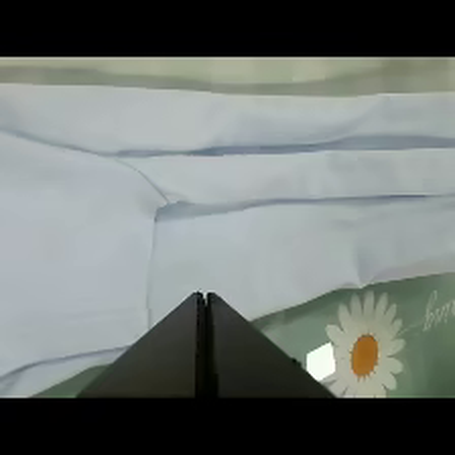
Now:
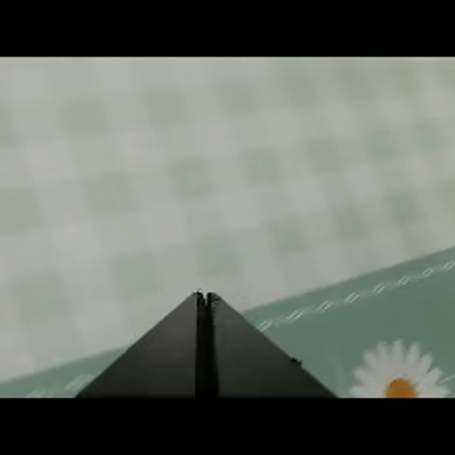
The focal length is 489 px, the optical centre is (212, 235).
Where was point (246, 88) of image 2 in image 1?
out of view
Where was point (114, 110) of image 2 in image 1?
out of view
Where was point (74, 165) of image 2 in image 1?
out of view
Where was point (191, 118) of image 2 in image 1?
out of view
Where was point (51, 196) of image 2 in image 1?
out of view
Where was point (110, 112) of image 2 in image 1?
out of view
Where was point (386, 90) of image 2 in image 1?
out of view
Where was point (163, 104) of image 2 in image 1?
out of view
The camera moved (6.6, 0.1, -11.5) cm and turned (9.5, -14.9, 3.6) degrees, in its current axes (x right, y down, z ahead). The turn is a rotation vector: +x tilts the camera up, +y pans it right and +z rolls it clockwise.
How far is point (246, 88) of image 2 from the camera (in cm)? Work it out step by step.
Match in image 1: out of view, so can't triangulate
Estimated depth: about 49.6 cm
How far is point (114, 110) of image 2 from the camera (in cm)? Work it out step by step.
Match in image 1: out of view, so can't triangulate
Estimated depth: about 43.8 cm
